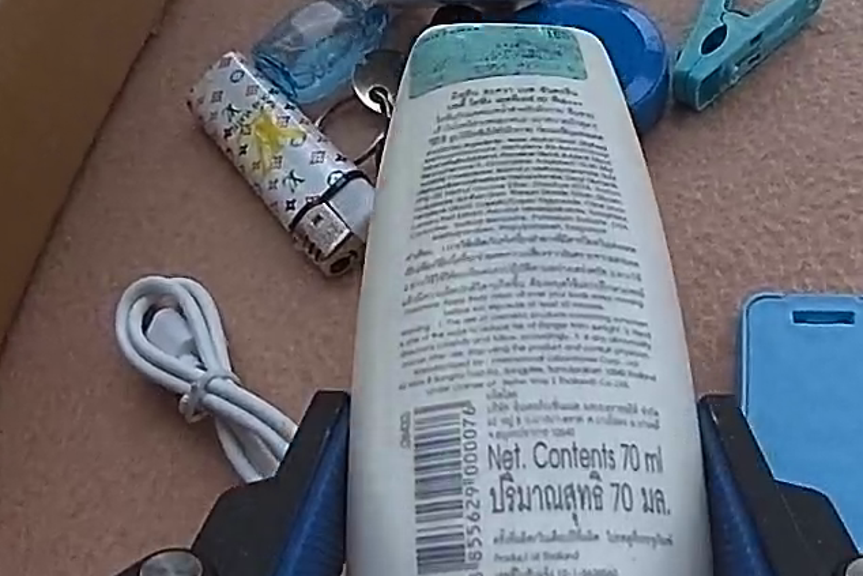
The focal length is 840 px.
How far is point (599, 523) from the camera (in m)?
0.091
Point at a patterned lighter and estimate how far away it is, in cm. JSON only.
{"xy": [286, 157], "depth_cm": 21.0}
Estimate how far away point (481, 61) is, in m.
0.143
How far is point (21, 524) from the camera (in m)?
0.170
